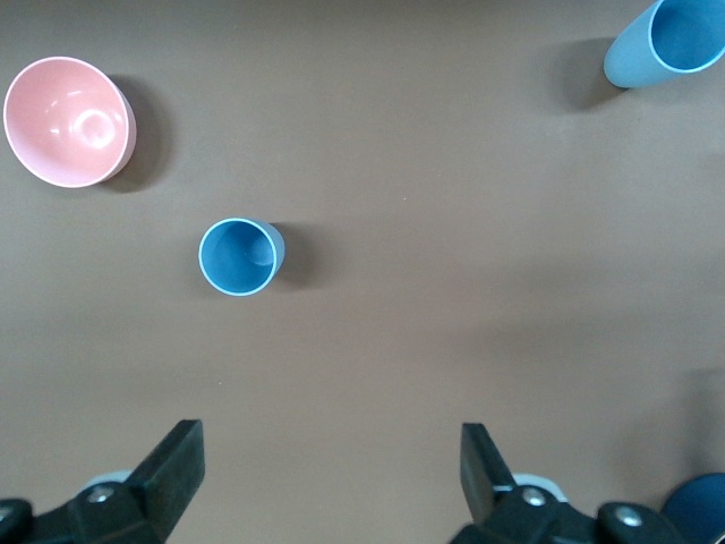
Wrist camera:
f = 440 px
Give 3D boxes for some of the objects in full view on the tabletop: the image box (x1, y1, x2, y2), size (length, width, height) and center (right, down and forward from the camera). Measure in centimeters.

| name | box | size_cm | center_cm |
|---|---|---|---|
| pink bowl | [3, 57, 136, 188] | [13.7, 12.9, 5.5] | [-32.2, -16.4, 49.7] |
| tall light blue cup | [198, 218, 285, 296] | [8.3, 7.6, 10.3] | [-12.3, -2.2, 49.4] |

